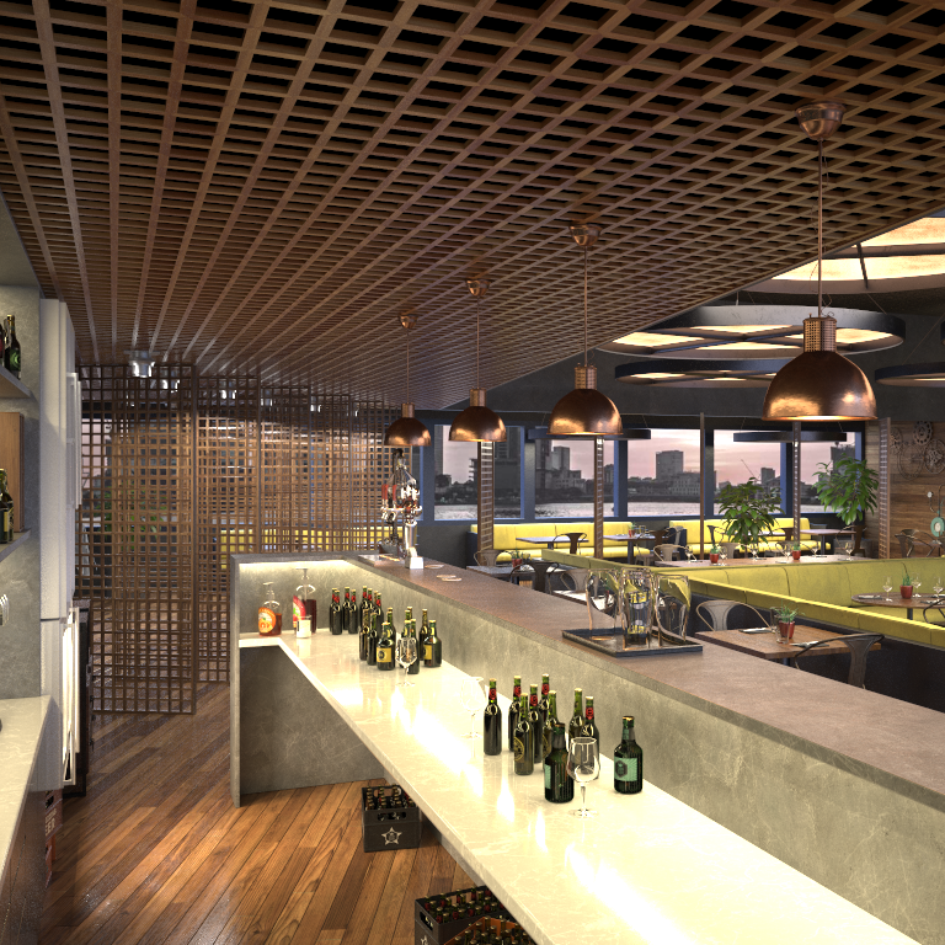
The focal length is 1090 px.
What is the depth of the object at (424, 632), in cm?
551.4
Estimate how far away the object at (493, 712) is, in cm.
372.7
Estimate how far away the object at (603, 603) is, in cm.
331.8
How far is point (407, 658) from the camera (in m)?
4.843
